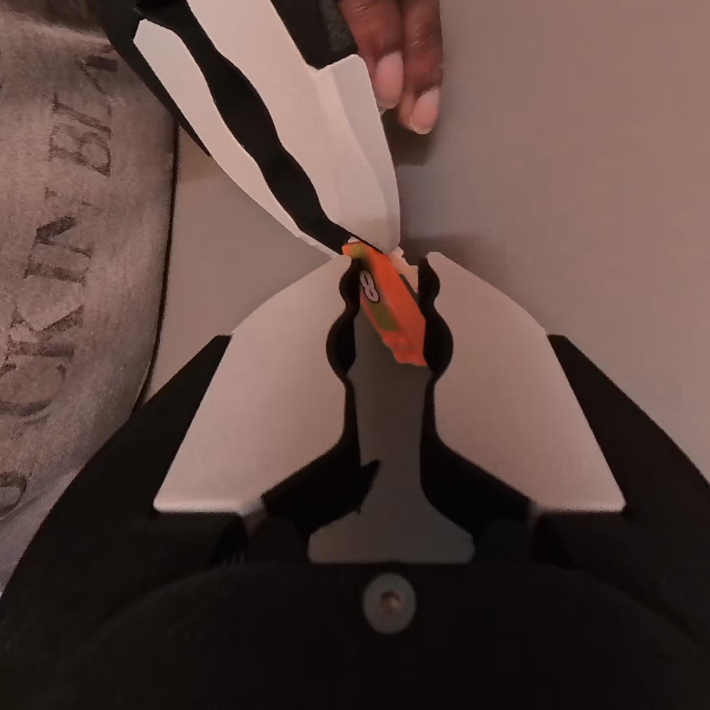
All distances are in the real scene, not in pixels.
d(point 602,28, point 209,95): 13 centimeters
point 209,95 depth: 12 centimeters
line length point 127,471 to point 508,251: 13 centimeters
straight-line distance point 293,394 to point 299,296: 3 centimeters
